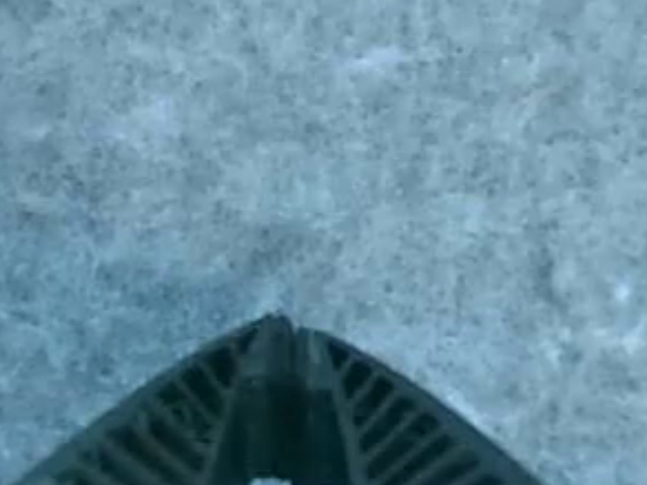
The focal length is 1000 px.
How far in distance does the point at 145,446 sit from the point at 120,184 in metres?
0.055

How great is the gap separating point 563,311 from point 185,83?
0.210ft

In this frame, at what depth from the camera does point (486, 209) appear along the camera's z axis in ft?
0.461

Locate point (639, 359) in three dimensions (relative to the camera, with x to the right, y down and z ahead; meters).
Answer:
(0.043, 0.016, 0.136)

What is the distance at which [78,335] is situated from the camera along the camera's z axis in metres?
0.147

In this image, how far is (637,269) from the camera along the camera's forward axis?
137 millimetres

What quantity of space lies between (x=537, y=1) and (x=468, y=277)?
4.2cm

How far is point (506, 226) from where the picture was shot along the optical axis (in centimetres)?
14.0

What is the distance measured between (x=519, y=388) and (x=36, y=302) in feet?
0.230

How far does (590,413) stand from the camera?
0.136 metres

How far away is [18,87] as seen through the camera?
0.152 meters

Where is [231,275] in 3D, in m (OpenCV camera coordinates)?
(-0.013, 0.005, 0.144)

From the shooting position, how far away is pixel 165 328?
0.145m

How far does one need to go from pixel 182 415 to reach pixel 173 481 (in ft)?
0.035

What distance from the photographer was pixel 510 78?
14.2 cm

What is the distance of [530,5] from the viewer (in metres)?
0.142

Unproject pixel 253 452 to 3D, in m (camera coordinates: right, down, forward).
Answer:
(-0.008, 0.023, 0.114)
